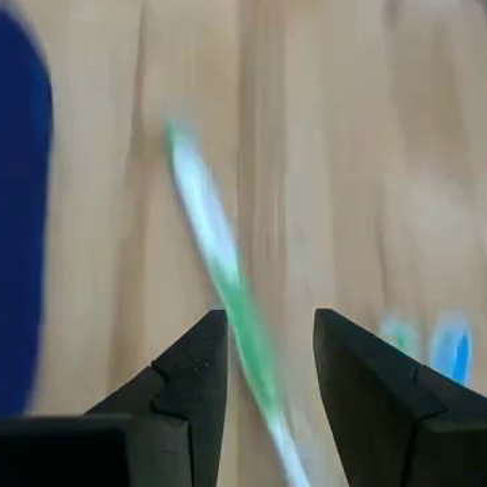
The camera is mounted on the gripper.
the green toothbrush @ [223, 264] from gripper fingertips: 2.6in
